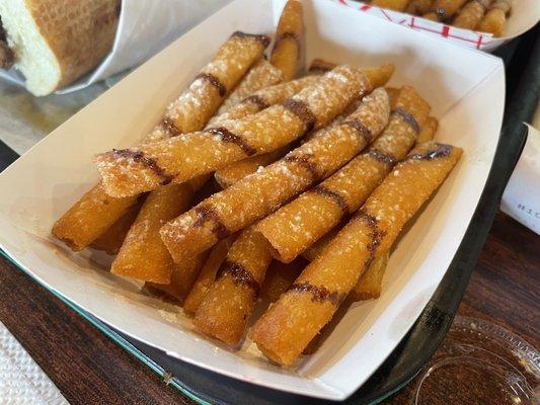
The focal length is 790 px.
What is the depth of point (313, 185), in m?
0.274
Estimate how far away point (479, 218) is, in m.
0.304
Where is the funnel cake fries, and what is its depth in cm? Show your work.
Position in the image: (236, 136)
Edge pixels: (104, 184), (392, 71)
Size in the image = √((392 - 104)² + (184 - 71)²) = 309 px
Actual size ≈ 10.5 cm
Distance from the camera = focal length · actual size / size in the image = 790 · 10.5 / 309 = 26.8 cm
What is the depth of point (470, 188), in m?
0.280
